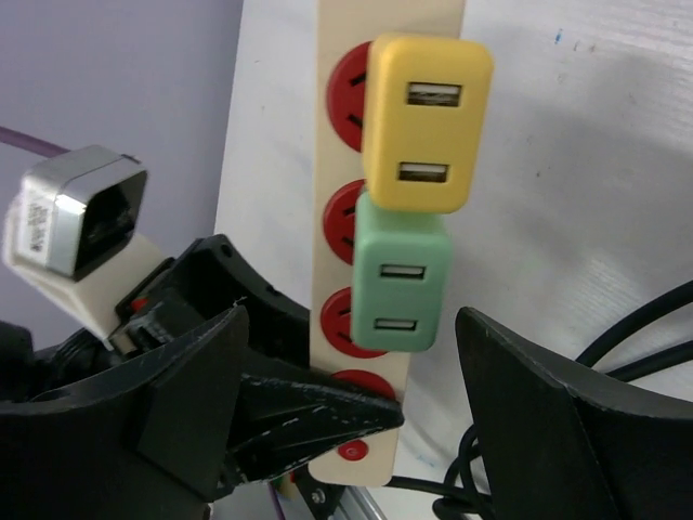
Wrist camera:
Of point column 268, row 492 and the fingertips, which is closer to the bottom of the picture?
Point column 268, row 492
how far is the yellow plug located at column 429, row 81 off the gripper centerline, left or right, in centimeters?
Right: 1.8 centimeters
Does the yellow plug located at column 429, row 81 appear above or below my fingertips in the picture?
Above
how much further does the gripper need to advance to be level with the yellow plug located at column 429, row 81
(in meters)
0.014 meters
